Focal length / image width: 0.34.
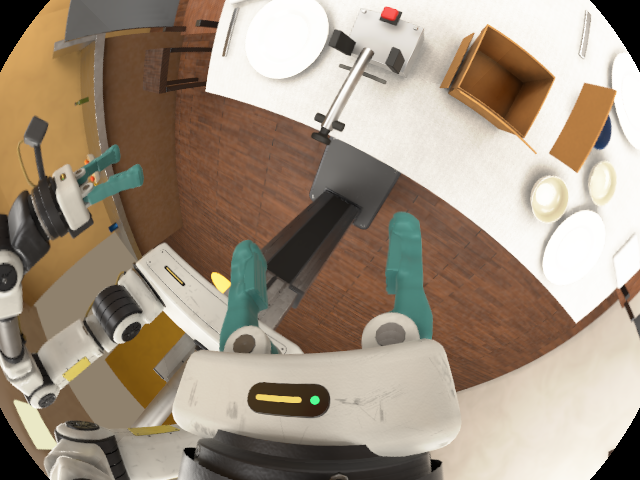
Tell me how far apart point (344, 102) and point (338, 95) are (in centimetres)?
1.6

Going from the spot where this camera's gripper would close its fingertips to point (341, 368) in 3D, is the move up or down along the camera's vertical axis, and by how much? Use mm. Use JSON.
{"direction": "down", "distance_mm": 27}

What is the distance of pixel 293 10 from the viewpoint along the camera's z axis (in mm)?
327

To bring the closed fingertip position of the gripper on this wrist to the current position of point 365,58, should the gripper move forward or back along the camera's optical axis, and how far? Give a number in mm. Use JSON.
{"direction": "forward", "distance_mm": 147}

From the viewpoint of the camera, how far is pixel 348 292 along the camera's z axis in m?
1.982

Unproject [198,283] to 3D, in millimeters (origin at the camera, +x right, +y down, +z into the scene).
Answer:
(-220, 79, 346)

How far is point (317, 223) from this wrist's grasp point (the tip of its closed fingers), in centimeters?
84.6

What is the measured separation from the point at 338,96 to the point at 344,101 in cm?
1.3

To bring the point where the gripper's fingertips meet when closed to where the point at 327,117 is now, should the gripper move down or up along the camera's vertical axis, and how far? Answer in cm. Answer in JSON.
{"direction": "up", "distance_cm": 20.3}

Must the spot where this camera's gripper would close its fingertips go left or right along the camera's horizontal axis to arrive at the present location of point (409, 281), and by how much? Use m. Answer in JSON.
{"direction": "right", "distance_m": 0.032}

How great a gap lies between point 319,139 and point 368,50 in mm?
188

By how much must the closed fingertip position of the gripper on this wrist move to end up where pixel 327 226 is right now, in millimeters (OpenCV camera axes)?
(32, -61, 850)

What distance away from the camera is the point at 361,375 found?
3.9 centimetres

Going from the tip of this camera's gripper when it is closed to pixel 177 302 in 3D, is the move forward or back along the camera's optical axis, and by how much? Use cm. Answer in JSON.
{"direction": "forward", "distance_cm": 18.6}

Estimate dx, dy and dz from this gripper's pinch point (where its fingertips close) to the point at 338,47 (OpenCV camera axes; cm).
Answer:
(2.9, -32.7, 14.3)

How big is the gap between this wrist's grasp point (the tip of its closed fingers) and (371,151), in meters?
0.453

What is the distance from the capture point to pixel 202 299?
0.330 meters

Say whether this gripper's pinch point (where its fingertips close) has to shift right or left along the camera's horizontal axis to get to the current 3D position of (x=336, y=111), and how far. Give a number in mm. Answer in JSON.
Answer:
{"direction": "right", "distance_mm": 25}

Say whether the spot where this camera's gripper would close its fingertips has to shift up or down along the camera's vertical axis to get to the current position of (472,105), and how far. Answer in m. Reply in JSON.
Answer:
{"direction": "up", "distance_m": 0.258}

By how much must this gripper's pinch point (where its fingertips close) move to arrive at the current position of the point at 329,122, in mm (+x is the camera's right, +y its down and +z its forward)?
(14, -194, 200)
